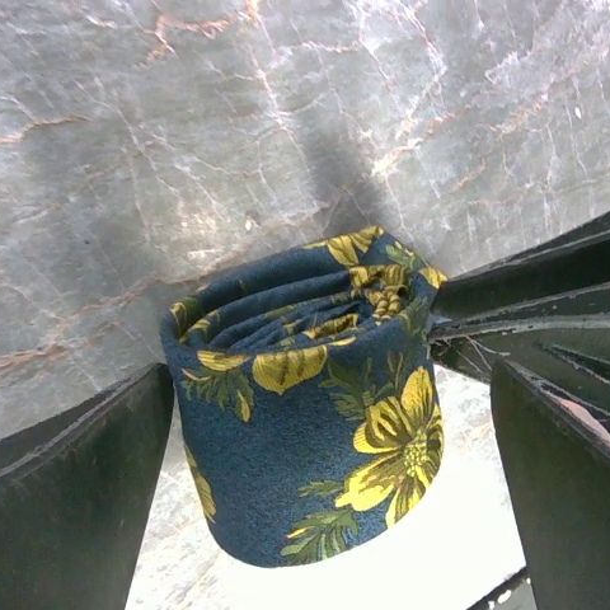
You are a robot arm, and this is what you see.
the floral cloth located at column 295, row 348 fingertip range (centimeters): 2.7
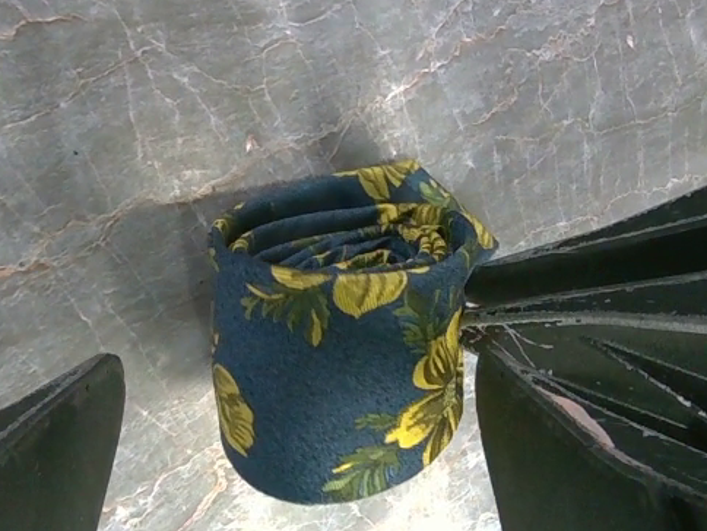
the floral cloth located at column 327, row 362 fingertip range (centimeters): 1.3
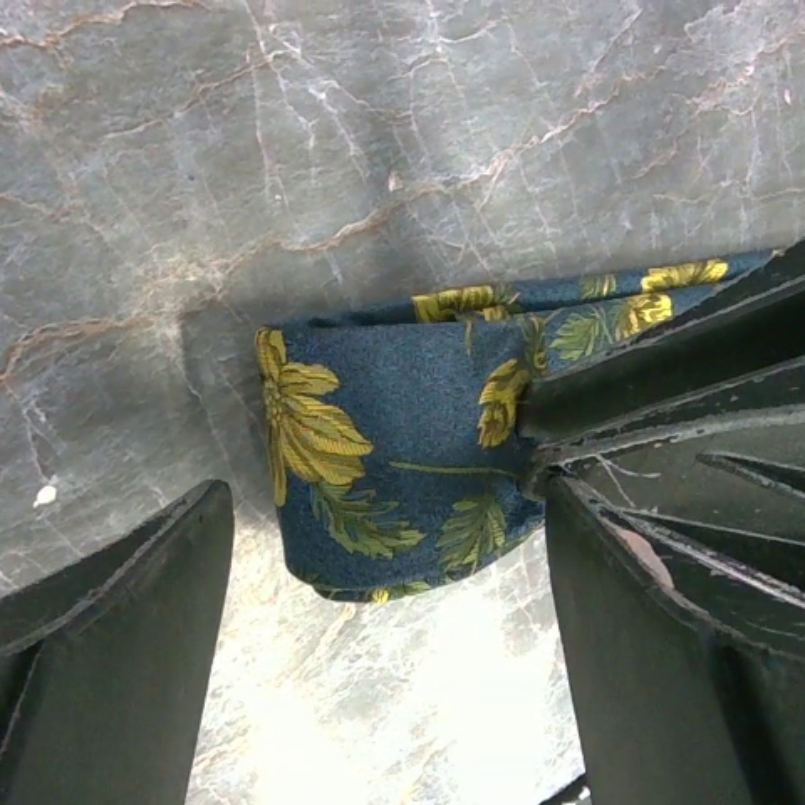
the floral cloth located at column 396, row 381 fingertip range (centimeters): 2.5
